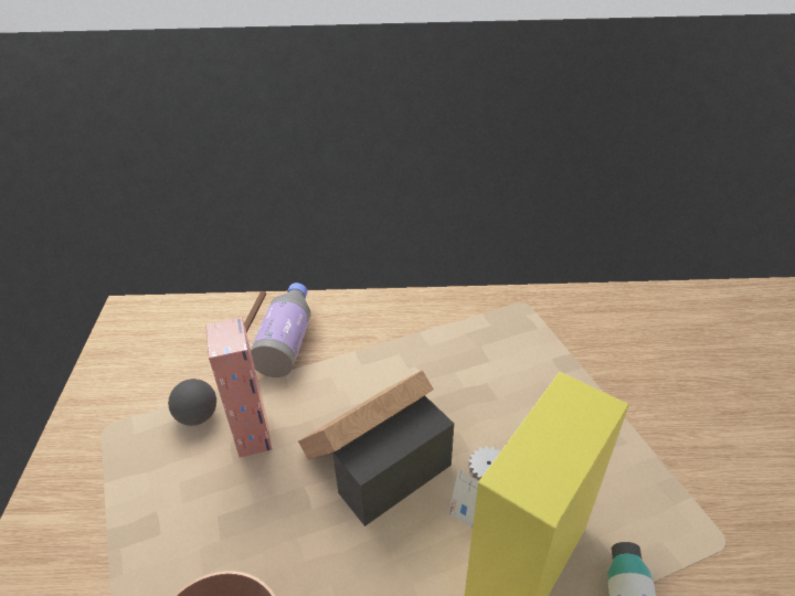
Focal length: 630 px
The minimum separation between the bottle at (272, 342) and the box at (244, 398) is 7.0 cm.
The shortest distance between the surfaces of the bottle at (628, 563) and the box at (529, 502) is 3.3 cm.
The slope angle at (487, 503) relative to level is 90 degrees.
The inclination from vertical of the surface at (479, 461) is 90 degrees.
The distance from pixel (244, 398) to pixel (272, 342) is 14.3 cm.
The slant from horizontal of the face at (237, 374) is 90 degrees.
